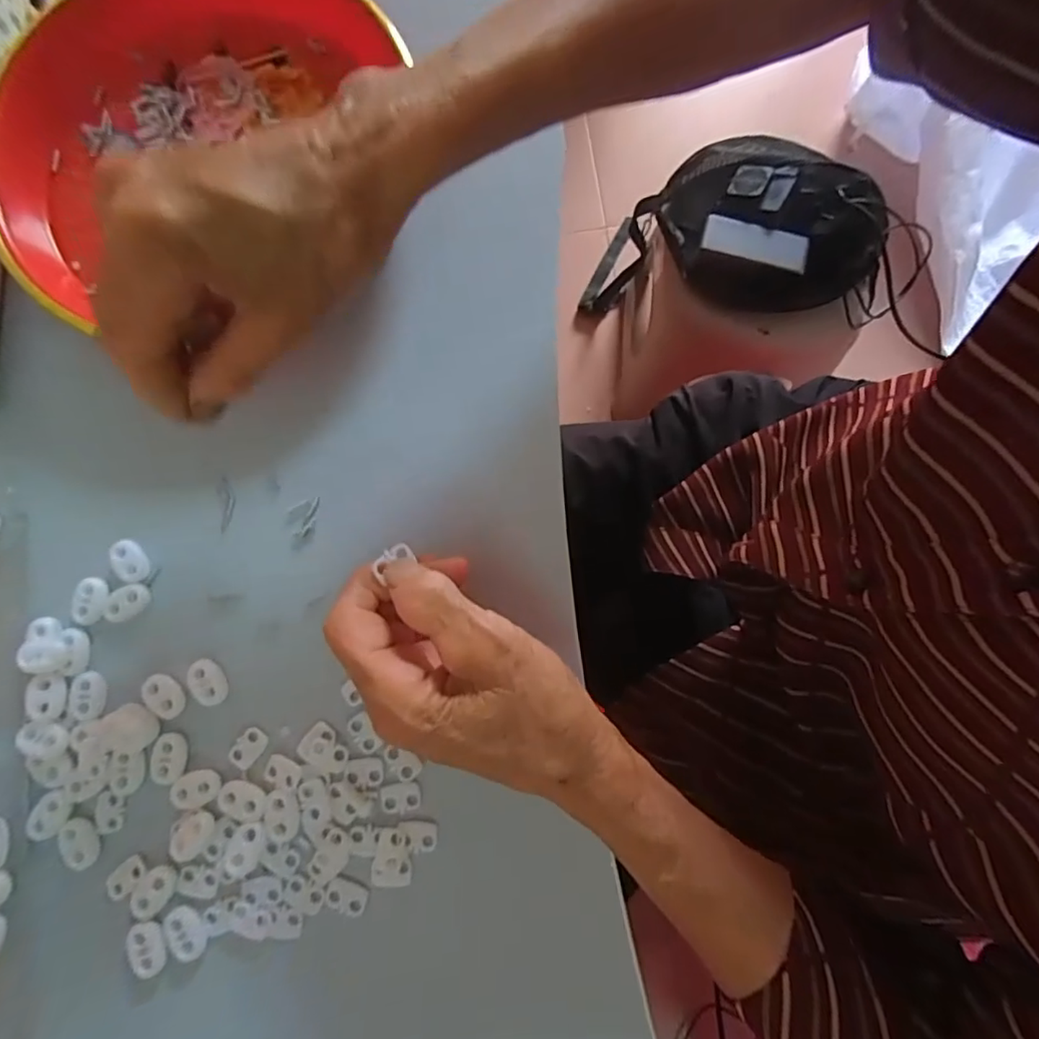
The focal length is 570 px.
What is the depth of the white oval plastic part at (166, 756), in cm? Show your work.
Opposite edges: (168, 732), (168, 786)
Real span ≈ 2.5 cm
Apparent span = 786 − 732 = 54 px
Depth = focal length × real span / apparent span = 570 × 2.5 / 54 = 26.4 cm
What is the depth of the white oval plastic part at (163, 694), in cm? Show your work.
Opposite edges: (163, 674), (163, 720)
Real span ≈ 2.1 cm
Apparent span = 720 − 674 = 46 px
Depth = focal length × real span / apparent span = 570 × 2.1 / 46 = 26.0 cm
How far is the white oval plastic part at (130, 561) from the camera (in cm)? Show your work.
Opposite edges: (130, 539), (130, 583)
Real span ≈ 2.1 cm
Apparent span = 583 − 539 = 44 px
Depth = focal length × real span / apparent span = 570 × 2.1 / 44 = 27.2 cm
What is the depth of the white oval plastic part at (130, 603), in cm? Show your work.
Opposite edges: (103, 615), (150, 592)
Real span ≈ 2.5 cm
Apparent span = √((150 − 103)² + (615 − 592)²) = 52 px
Depth = focal length × real span / apparent span = 570 × 2.5 / 52 = 27.4 cm
